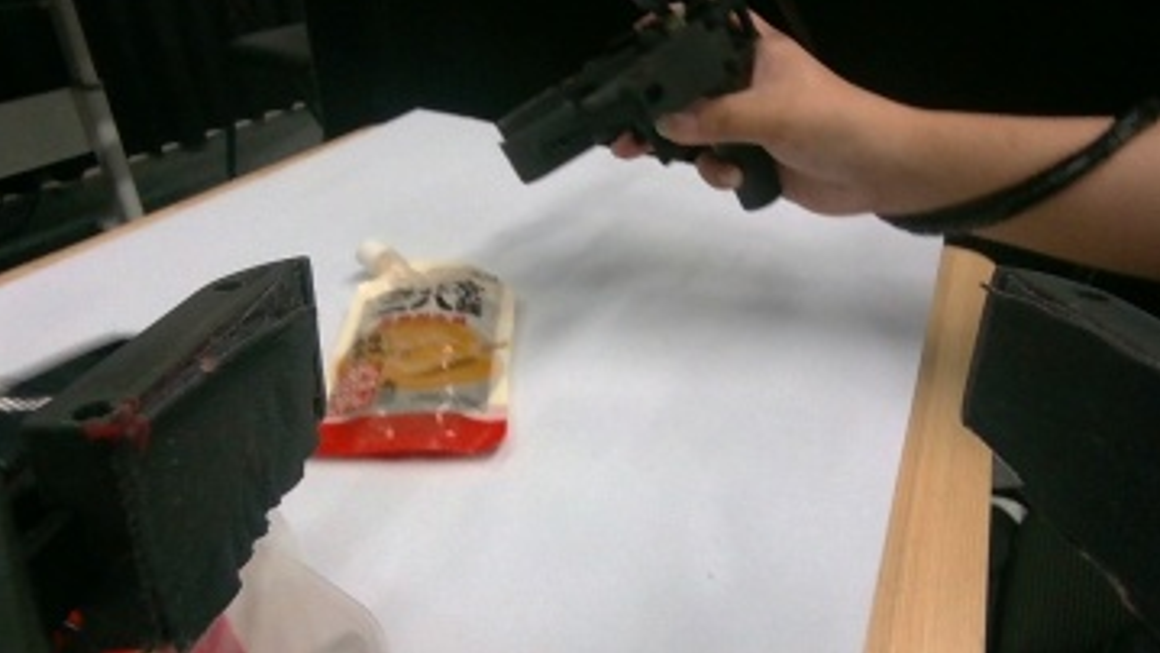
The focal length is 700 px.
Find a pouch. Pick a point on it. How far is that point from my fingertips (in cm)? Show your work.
Where the fingertips would meet: at (643, 309), depth ~ 11.2 cm
Pouch: at (418, 357), depth ~ 34.0 cm
Forward = object depth - fingertip depth = 34.0 - 11.2 = 22.8 cm
Right of the fingertips ~ -8.7 cm
Down from the fingertips ~ 3.7 cm
Total distance = sqrt(forward**2 + right**2 + down**2) = sqrt(22.8**2 + (-8.7)**2 + 3.7**2) = 24.7 cm
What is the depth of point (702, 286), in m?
0.43
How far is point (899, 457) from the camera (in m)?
0.31
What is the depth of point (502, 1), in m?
1.33
